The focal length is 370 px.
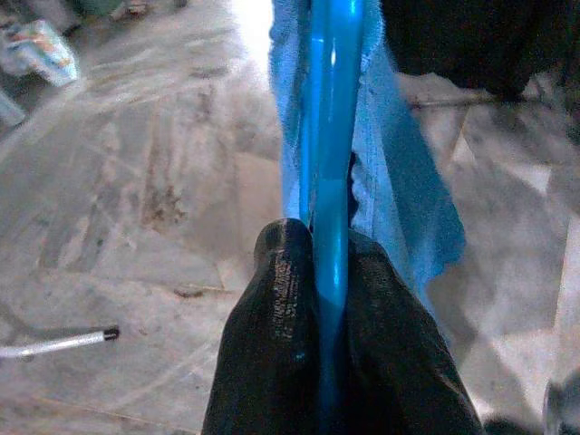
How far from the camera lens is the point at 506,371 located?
705mm

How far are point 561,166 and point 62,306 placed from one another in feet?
4.395

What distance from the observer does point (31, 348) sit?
2.628 feet

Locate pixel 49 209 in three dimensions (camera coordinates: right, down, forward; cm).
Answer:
(-77.2, -1.7, 115.9)

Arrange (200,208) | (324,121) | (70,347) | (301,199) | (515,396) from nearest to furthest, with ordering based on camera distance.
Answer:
(324,121) → (301,199) → (515,396) → (70,347) → (200,208)

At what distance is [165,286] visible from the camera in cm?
92.6

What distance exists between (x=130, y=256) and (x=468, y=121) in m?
1.053

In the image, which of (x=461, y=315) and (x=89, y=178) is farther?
(x=89, y=178)

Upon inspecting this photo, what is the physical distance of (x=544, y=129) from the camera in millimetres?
1047

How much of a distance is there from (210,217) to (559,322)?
2.793ft

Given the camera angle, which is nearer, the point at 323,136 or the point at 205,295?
the point at 323,136

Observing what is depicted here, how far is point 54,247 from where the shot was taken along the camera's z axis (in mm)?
1058

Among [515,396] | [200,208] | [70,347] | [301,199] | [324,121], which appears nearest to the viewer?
[324,121]

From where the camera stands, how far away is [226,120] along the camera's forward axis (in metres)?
1.302

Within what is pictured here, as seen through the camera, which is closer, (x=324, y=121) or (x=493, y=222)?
(x=324, y=121)

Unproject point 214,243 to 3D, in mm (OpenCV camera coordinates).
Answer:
(-212, 74, 981)

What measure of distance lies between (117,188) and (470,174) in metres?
1.049

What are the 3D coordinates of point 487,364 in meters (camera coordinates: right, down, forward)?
(0.376, 0.292, 0.719)

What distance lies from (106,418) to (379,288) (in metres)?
0.918

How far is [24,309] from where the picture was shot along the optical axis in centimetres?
95.2

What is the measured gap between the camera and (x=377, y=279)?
6.9 cm

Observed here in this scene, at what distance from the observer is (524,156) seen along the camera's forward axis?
3.283ft

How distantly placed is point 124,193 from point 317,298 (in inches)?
47.45
